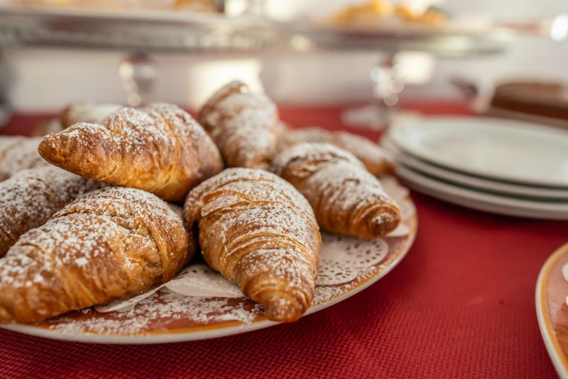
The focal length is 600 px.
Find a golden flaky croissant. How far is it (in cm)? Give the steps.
Pixel: (138, 151)
Edge pixels: (39, 146), (220, 156)
Size in the image = sqrt((220 - 39)^2 + (156 - 146)^2) = 181 px
Real size ≈ 12.0 cm
Distance from the camera = focal length * real size / size in the image = 600 * 12.0 / 181 = 39.8 cm
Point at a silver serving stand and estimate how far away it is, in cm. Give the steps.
Pixel: (388, 52)
Edge pixels: (296, 49), (506, 45)
Size in the image = sqrt((506 - 296)^2 + (49 - 45)^2) = 210 px
Real size ≈ 27.8 cm
Distance from the camera = focal length * real size / size in the image = 600 * 27.8 / 210 = 79.4 cm
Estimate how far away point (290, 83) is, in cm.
101.0
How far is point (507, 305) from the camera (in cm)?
39.9
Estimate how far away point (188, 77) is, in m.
0.911
